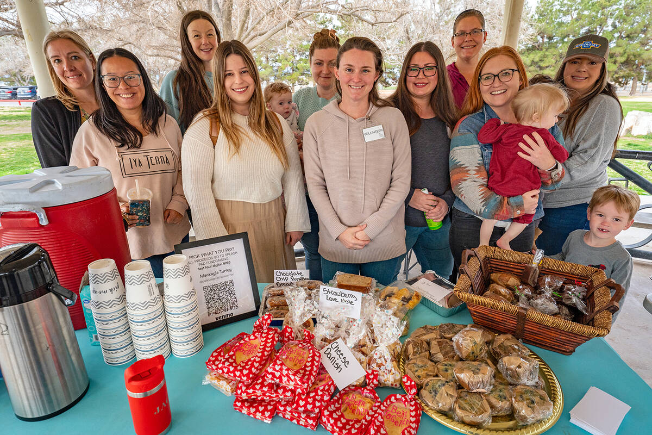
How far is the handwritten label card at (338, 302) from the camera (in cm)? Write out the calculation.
Endpoints: (319, 297), (360, 306)
True size: about 13.6 cm
Size in pixels = sqrt((360 - 319)^2 + (306 - 297)^2) = 42 px
Focal length: about 360 px
Distance = focal length * true size / size in pixels = 360 * 13.6 / 42 = 116.6 cm
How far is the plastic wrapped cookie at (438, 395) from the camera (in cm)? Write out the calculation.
Endpoints: (422, 386), (455, 400)
True size: about 9.1 cm
Size in pixels = sqrt((455 - 422)^2 + (400 - 386)^2) = 36 px
Distance = focal length * true size / size in pixels = 360 * 9.1 / 36 = 91.0 cm
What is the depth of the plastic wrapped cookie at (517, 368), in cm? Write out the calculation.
Endpoints: (497, 368), (539, 368)
True size: about 10.9 cm
Size in pixels = 539 - 497 = 42 px
Distance = focal length * true size / size in pixels = 360 * 10.9 / 42 = 93.4 cm
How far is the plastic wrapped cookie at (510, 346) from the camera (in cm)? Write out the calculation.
Endpoints: (492, 353), (529, 349)
True size: about 10.8 cm
Size in pixels = sqrt((529 - 492)^2 + (353 - 349)^2) = 37 px
Distance = focal length * true size / size in pixels = 360 * 10.8 / 37 = 105.1 cm
